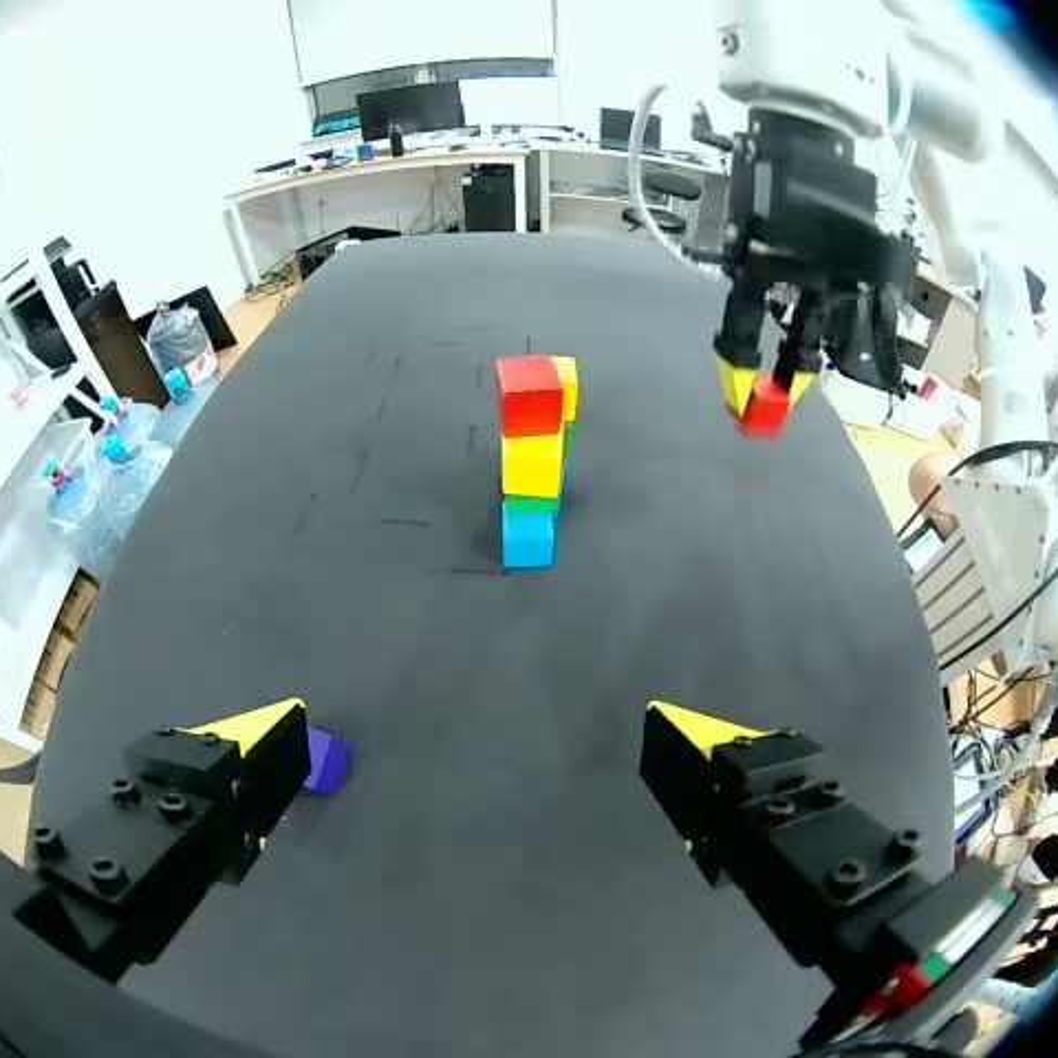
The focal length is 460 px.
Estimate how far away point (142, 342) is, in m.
1.423
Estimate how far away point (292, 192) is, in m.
2.456
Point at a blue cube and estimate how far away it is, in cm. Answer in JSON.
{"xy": [527, 530], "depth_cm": 27.2}
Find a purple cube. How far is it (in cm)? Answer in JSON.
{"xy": [331, 754], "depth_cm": 20.7}
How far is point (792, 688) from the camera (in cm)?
22.7
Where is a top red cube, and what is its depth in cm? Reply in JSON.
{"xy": [527, 380], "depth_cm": 21.5}
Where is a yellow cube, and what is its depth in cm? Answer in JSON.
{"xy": [532, 461], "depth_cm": 23.0}
